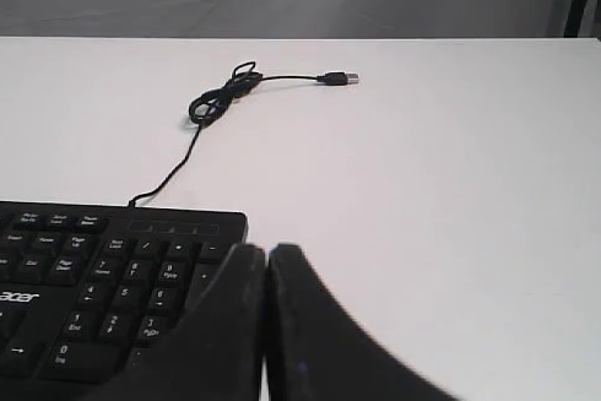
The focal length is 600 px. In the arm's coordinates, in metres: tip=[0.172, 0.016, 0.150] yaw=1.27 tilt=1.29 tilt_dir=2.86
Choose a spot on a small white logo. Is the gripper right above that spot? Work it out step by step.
Small white logo: at (17, 297)
Where the gripper would land: below the picture
Error right in the picture ≈ -0.123 m
Error up in the picture ≈ 0.123 m
Picture right, in the arm's axes = (cos(yaw), sin(yaw)) = (cos(1.27), sin(1.27)) = (0.296, 0.955)
Picture up, in the arm's axes = (-sin(yaw), cos(yaw)) = (-0.955, 0.296)
Move = error right · picture right + error up · picture up = -0.123 · (0.296, 0.955) + 0.123 · (-0.955, 0.296) = (-0.154, -0.081) m
Target = tip + move = (0.172, 0.016) + (-0.154, -0.081) = (0.018, -0.065) m
Distance to move = √((-0.154)² + (-0.081)²) = 0.174 m
Lined up (within 0.02 m)? 0.174 ≥ 0.02, so no
